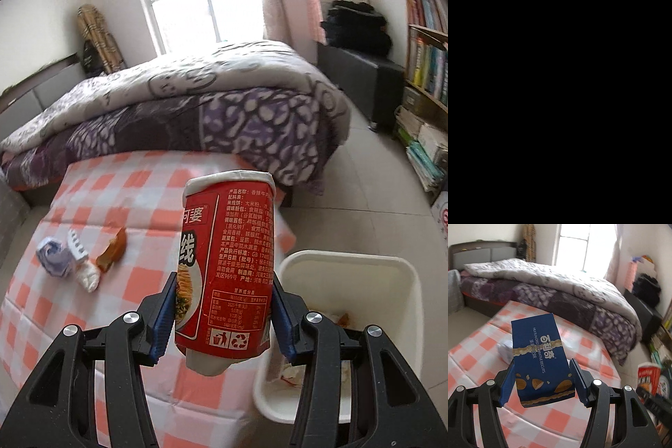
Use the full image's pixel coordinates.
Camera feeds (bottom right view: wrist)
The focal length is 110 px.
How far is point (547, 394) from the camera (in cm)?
8.8
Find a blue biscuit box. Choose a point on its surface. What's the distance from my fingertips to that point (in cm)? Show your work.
Where the fingertips would meet: at (544, 362), depth ≈ 13.1 cm
Blue biscuit box: at (539, 357), depth ≈ 10.4 cm
Forward = object depth - fingertip depth = 10.4 - 13.1 = -2.7 cm
Right of the fingertips ≈ -0.4 cm
Down from the fingertips ≈ -1.3 cm
Total distance = sqrt(forward^2 + right^2 + down^2) = sqrt((-2.7)^2 + (-0.4)^2 + (-1.3)^2) = 3.0 cm
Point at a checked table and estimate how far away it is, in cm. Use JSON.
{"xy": [475, 359], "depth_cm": 32.3}
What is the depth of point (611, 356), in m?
0.514
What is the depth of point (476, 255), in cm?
111.8
